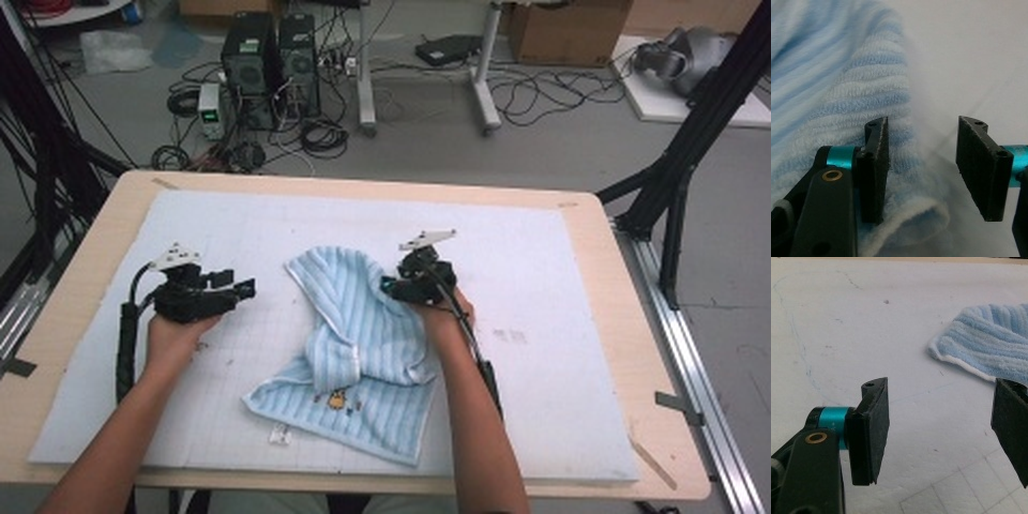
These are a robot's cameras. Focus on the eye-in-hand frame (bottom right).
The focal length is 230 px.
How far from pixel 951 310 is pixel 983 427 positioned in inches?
5.72

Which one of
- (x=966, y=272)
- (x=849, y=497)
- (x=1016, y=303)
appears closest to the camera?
(x=849, y=497)

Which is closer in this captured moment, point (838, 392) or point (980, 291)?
point (838, 392)

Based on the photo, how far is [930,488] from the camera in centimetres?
12.1

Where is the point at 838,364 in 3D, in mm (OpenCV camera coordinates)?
(-43, -15, 168)

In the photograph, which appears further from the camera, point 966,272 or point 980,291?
point 966,272

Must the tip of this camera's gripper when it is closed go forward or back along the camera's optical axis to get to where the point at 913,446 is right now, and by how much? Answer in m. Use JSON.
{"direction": "forward", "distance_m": 0.024}

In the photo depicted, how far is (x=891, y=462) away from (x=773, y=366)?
0.322 ft

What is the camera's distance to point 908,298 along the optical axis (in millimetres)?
249

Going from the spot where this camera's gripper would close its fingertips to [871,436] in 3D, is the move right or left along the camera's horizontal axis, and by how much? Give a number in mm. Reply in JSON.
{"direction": "left", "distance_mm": 28}

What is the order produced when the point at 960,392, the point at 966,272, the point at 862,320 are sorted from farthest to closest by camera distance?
the point at 966,272 > the point at 862,320 > the point at 960,392

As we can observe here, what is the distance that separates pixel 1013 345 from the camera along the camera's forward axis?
0.192 meters

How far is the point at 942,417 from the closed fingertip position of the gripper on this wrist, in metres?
0.045

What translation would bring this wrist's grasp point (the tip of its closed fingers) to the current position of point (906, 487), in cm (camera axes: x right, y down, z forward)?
(-1.5, 4.5, 0.8)

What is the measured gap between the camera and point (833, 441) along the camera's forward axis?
0.219 feet

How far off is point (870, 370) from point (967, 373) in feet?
0.259

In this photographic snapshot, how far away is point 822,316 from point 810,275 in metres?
0.070

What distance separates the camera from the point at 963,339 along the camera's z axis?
199 millimetres

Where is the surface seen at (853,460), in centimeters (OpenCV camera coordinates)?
(-1.4, 2.4, 7.5)

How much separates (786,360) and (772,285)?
0.098 meters

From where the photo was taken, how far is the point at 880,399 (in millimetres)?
89

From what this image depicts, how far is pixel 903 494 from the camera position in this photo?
4.63 inches

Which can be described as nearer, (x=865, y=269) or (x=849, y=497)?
(x=849, y=497)

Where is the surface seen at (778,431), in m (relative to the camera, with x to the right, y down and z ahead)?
(-0.064, 0.024, 0.129)

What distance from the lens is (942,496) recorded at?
120 millimetres

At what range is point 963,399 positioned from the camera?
16.8 cm

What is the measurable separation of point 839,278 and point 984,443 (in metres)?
0.214
